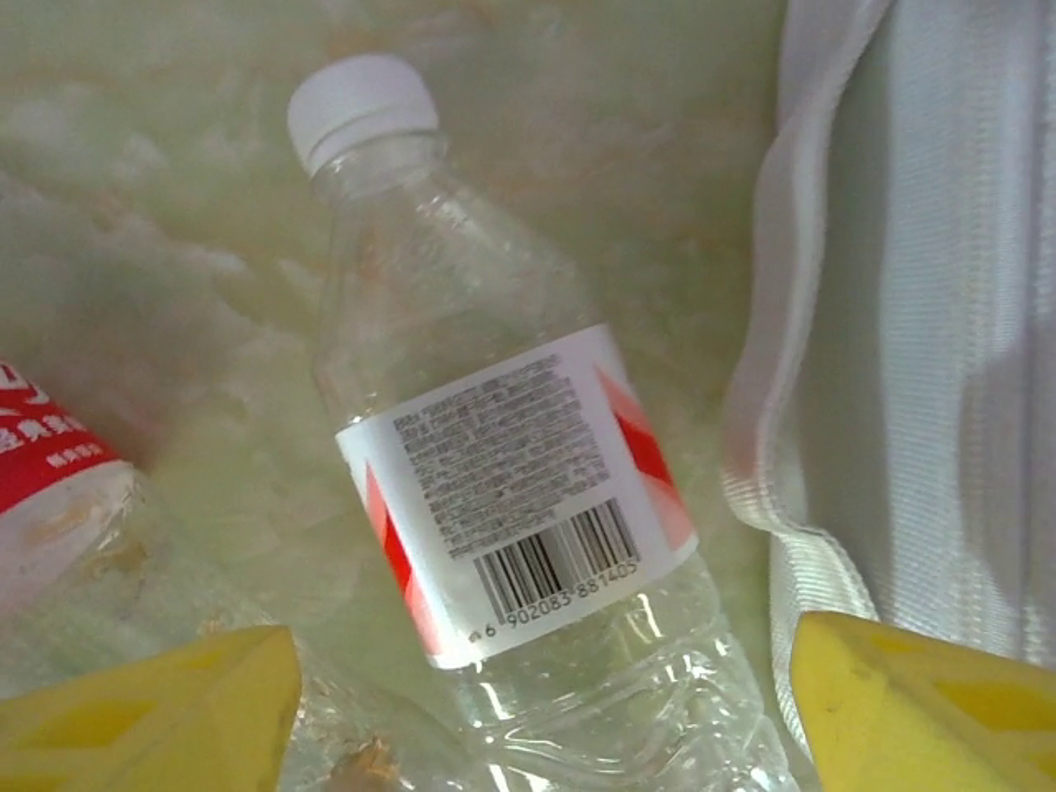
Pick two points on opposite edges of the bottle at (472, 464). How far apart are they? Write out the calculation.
Actual size ≈ 5.5 cm
Endpoints: (367, 509), (633, 396)
Size in the image = √((633 - 367)² + (509 - 396)²) = 289 px
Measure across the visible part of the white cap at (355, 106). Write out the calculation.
Actual size ≈ 3.0 cm
Endpoints: (290, 131), (423, 81)
Size in the image = √((423 - 290)² + (131 - 81)²) = 142 px
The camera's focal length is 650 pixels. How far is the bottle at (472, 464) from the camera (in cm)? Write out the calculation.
Distance = focal length × actual size / size in the image = 650 × 5.5 / 289 = 12.4 cm
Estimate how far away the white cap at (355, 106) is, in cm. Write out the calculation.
Distance = focal length × actual size / size in the image = 650 × 3.0 / 142 = 13.7 cm
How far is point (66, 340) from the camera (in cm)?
16.6
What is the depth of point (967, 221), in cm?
10.2
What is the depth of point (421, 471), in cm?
11.5
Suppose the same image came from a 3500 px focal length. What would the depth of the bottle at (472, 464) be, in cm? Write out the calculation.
Distance = focal length × actual size / size in the image = 3500 × 5.5 / 289 = 66.6 cm
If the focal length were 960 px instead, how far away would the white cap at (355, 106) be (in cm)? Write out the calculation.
Distance = focal length × actual size / size in the image = 960 × 3.0 / 142 = 20.3 cm
